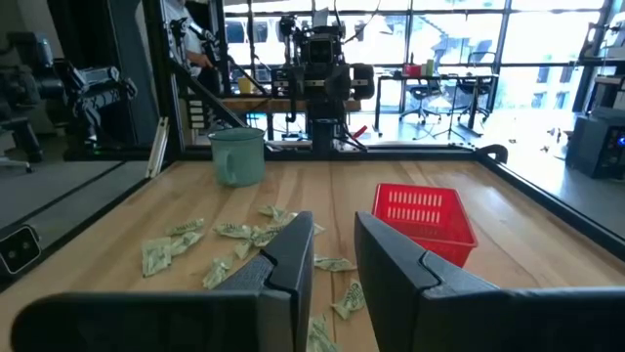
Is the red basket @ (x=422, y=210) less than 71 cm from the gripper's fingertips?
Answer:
Yes
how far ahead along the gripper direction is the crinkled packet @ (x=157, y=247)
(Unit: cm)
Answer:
25.6
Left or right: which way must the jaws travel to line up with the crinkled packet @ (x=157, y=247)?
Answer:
left
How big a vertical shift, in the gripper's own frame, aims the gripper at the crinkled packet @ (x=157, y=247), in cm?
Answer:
17.8 down
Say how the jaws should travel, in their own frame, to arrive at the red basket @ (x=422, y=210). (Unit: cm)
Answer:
15.4 right, 16.0 down and 32.6 forward
